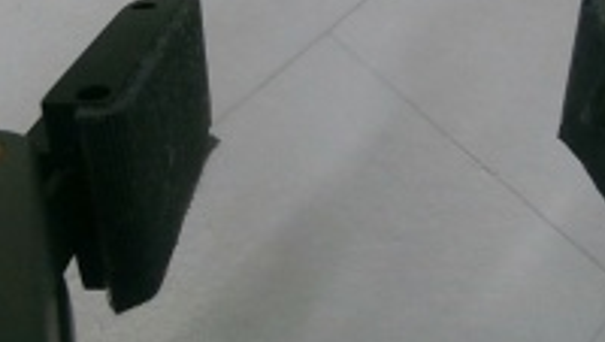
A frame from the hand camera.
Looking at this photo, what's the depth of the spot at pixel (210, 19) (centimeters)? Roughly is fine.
17 cm
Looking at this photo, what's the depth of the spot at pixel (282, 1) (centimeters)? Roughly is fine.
17 cm
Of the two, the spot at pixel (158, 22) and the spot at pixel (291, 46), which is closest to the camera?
The spot at pixel (158, 22)
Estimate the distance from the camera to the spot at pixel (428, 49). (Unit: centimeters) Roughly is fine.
16 cm
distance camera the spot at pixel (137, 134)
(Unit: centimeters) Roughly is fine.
8 cm
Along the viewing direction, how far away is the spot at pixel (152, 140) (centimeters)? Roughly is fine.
9 cm
